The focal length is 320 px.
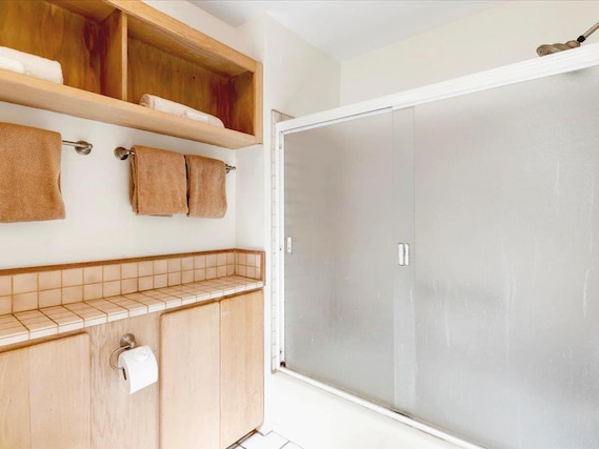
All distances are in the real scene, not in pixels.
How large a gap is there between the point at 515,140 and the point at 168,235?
1597 millimetres

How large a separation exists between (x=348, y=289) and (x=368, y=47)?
1.67 metres

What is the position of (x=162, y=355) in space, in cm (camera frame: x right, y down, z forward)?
(-60, 57, 140)

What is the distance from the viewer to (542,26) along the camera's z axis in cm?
166

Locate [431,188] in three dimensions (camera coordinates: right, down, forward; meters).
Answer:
(0.55, -0.15, 1.35)

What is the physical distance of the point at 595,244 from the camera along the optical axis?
1044 millimetres

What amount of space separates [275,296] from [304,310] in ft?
0.67

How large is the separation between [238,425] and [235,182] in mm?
1364

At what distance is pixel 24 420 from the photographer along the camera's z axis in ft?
3.40

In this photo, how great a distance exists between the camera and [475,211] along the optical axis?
125 cm

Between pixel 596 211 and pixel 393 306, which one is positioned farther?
pixel 393 306

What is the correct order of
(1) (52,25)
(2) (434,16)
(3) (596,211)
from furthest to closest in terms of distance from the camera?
1. (2) (434,16)
2. (1) (52,25)
3. (3) (596,211)

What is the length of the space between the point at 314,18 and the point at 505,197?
146cm

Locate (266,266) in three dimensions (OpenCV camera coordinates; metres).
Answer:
(-0.19, 0.24, 1.86)

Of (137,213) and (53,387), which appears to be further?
(137,213)

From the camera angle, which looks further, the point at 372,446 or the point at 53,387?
the point at 372,446

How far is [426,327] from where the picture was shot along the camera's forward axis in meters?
1.37

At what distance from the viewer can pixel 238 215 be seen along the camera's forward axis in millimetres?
1987

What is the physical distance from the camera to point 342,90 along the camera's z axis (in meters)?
2.43

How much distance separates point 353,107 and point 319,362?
1.34 m

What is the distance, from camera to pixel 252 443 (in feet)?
5.86

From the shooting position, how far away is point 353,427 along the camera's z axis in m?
1.54

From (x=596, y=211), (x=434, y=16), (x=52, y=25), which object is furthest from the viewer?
(x=434, y=16)
